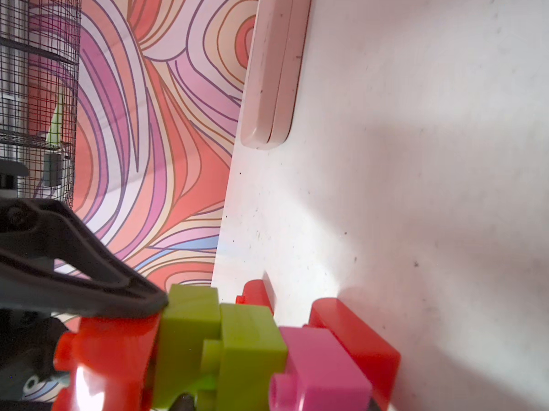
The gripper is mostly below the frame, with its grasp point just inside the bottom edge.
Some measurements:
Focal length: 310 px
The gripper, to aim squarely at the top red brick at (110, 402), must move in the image up.
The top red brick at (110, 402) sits 7.5 cm from the camera.
